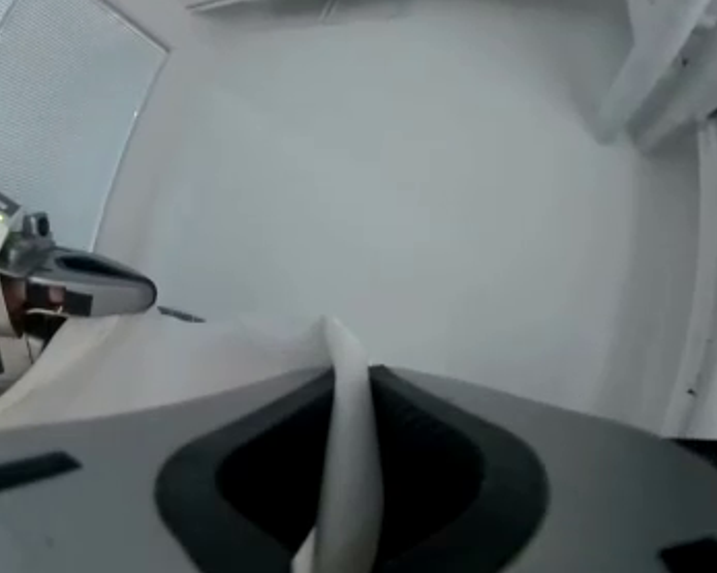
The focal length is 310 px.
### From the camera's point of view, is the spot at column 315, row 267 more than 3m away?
Nope.

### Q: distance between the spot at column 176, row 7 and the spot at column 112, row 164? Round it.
Somewhere around 1.3m.

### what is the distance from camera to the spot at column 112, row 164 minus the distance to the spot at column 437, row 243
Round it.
It's 0.4m deeper.

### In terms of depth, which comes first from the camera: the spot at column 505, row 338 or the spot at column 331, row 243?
The spot at column 505, row 338.

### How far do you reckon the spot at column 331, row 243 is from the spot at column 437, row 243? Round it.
Approximately 0.5m.

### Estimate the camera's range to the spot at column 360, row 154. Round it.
About 1.5m.

